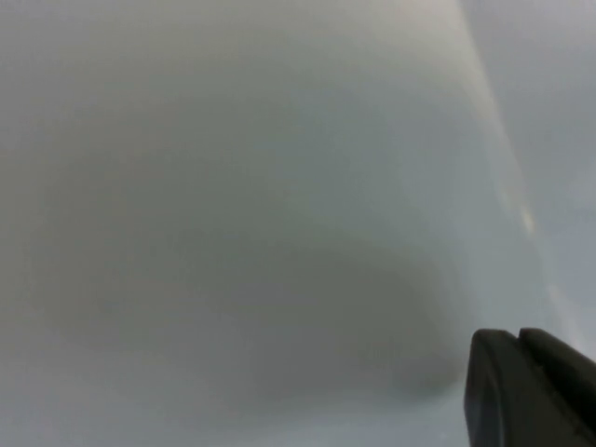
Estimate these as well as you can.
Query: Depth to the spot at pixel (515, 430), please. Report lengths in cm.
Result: 7.5 centimetres
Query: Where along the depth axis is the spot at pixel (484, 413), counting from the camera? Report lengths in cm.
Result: 10.1 centimetres
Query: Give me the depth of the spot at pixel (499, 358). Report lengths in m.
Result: 0.097 metres
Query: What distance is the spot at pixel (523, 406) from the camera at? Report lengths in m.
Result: 0.082 metres
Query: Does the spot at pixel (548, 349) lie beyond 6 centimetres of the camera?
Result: yes
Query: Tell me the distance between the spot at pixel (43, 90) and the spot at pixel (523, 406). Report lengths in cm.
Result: 13.2 centimetres
